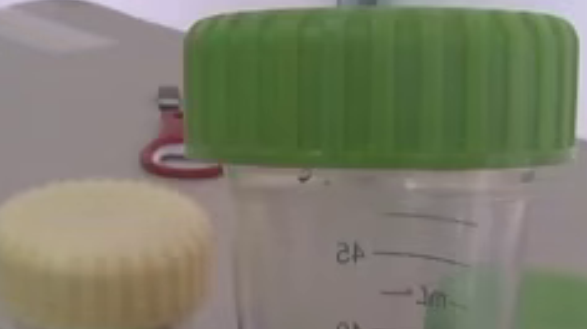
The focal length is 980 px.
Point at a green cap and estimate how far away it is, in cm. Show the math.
Location: (305, 87)
Opposite edges: (186, 89), (575, 89)
Size in the image = 575 − 186 = 389 px
Physical size ≈ 3.0 cm
Depth = focal length × physical size ÷ size in the image = 980 × 3.0 ÷ 389 = 7.6 cm
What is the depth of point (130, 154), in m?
0.512
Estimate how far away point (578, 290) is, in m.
0.139
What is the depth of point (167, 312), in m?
0.147
